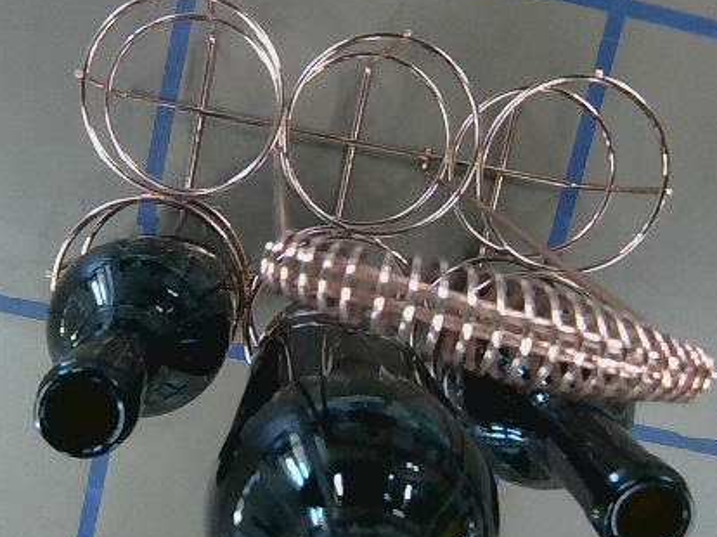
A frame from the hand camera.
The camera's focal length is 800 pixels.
I'm checking: the surface at column 447, row 253 further than 30 centimetres from the camera? Write 1 for yes and 0 for no.
Answer:
1
distance the surface at column 331, row 401 and the surface at column 11, row 6
Report lengths in cm. A rough figure will do.
Answer:
35 centimetres
distance the surface at column 348, row 482 and the surface at column 678, row 51
Report lengths in cm. A rough figure will do.
Answer:
39 centimetres
distance camera the surface at column 11, row 6
Report lengths in cm. A rough figure will do.
Answer:
43 centimetres
Find the depth of the surface at column 87, row 345. Report lengths in cm. A rough figure will do.
Answer:
23 centimetres
